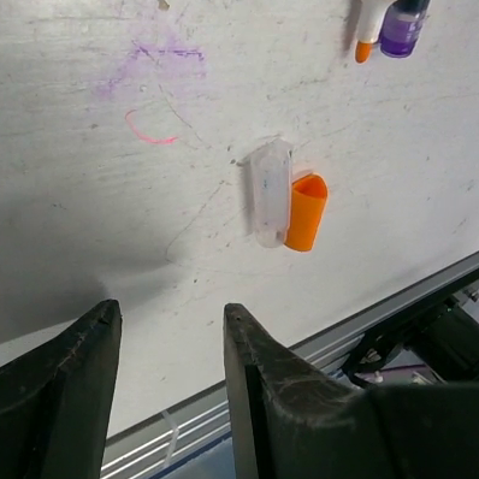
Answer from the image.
Input: Camera-to-orange cap seen at (309,189) range? Answer in meters. Use a full sentence.
Output: The orange cap seen at (309,189) lies at roughly 0.167 metres from the camera.
Input: I'm about to grab the orange cap seen at (309,189). How wide is it? Answer in meters. Tell me briefly.
Output: The orange cap seen at (309,189) measures 0.011 metres across.
